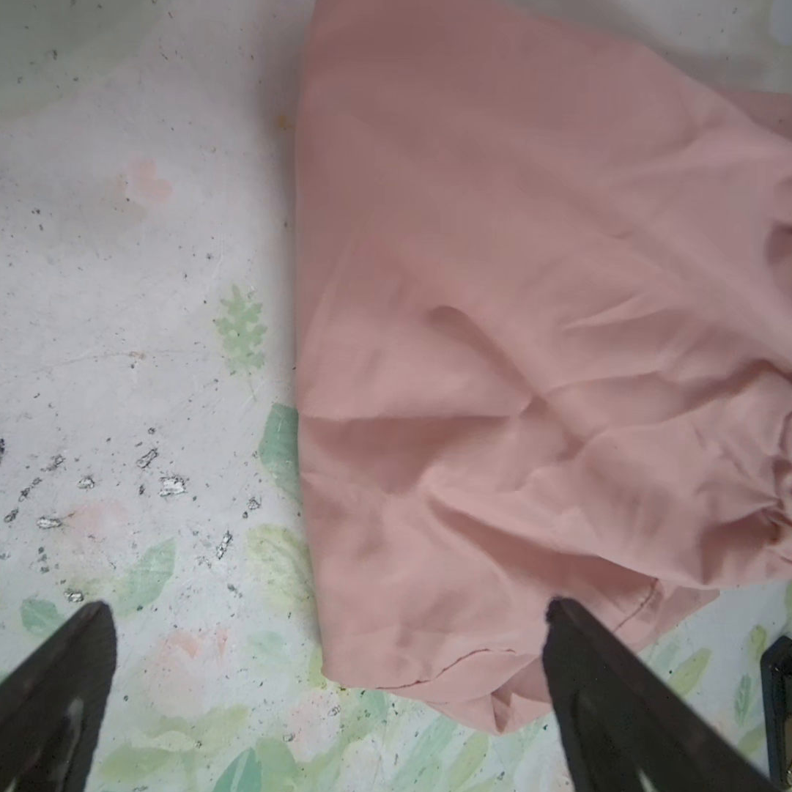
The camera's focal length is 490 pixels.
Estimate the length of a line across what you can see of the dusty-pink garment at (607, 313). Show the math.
True size ≈ 28.1 cm
Endpoints: (466, 723), (689, 78)
Size in pixels = √((689 - 466)² + (723 - 78)²) = 682 px
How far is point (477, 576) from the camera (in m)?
0.21
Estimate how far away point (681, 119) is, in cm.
16.3
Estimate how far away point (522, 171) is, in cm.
17.1
